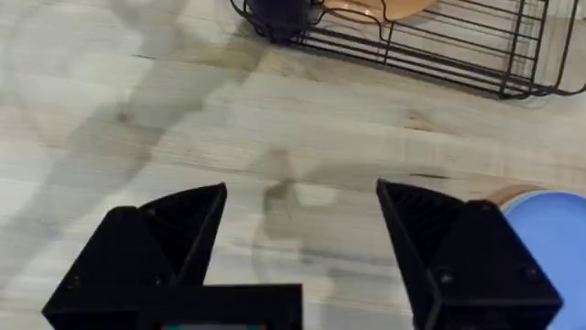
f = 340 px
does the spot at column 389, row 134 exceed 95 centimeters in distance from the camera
no

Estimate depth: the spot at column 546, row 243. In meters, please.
0.423 meters or so.

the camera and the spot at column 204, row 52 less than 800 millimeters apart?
yes

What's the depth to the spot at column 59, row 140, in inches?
17.0 inches from the camera.

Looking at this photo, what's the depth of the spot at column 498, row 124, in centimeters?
Its depth is about 44.1 centimeters.

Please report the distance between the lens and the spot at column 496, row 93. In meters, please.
0.444 meters from the camera.

